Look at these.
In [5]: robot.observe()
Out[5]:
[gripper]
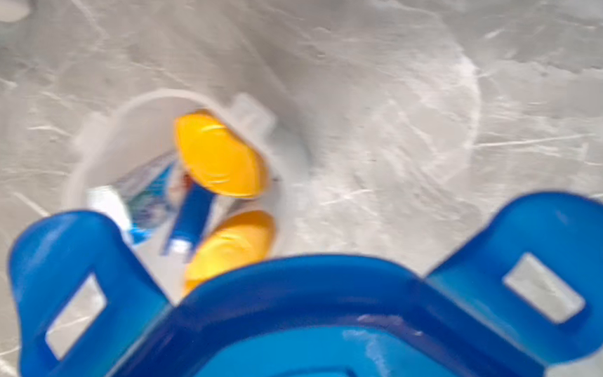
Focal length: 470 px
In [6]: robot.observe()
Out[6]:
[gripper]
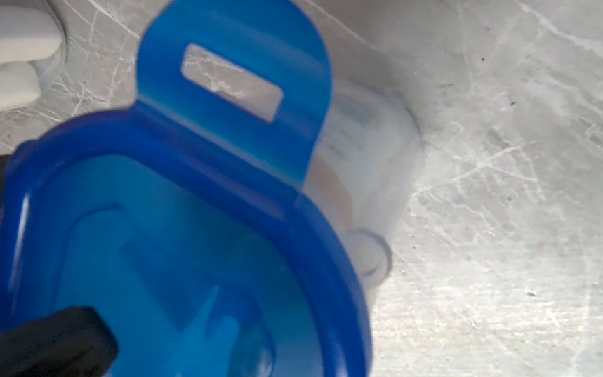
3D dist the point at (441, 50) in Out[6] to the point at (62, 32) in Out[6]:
21.0 centimetres
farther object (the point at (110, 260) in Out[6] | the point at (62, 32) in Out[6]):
the point at (62, 32) in Out[6]
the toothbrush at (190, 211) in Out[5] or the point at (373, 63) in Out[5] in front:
the toothbrush at (190, 211) in Out[5]
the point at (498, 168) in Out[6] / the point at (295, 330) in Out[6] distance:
14.9 centimetres
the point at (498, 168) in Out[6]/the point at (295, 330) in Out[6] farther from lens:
the point at (498, 168) in Out[6]
